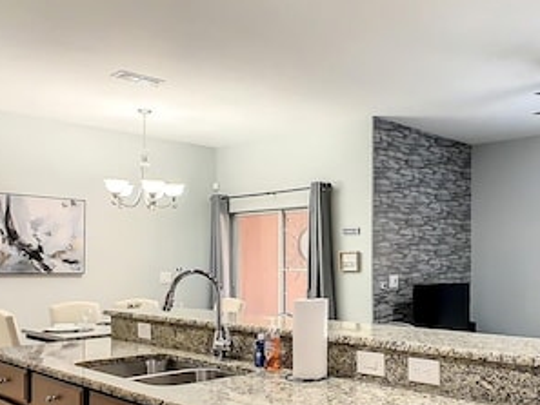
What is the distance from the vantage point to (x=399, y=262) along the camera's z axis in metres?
5.85

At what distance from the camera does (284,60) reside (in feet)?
14.1

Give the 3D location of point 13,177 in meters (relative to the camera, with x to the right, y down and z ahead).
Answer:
(-2.34, -0.19, 6.34)

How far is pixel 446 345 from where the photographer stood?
1818mm

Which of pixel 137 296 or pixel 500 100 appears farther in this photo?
pixel 137 296

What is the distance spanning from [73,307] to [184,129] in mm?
2193

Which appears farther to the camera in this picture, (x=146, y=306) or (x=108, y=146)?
(x=108, y=146)

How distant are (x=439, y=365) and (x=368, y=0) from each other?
7.08ft

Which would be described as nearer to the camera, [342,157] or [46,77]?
[46,77]

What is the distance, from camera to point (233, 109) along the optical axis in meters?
5.75

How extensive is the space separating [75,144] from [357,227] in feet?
9.88

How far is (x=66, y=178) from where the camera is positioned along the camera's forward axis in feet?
21.7

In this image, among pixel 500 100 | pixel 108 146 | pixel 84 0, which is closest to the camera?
pixel 84 0

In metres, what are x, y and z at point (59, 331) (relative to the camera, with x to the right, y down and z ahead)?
(-1.52, 0.98, 4.73)

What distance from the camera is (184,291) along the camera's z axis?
7.32 metres

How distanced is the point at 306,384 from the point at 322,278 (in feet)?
13.1

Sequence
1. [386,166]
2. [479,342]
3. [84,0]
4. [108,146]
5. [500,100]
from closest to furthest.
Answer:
1. [479,342]
2. [84,0]
3. [500,100]
4. [386,166]
5. [108,146]

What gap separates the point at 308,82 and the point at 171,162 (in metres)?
3.01

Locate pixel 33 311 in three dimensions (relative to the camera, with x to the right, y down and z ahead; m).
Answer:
(-2.23, 1.10, 6.29)

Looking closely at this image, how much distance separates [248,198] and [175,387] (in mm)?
5260

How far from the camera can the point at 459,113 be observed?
5438mm

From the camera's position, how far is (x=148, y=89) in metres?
5.22

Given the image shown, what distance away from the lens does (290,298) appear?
6.92m
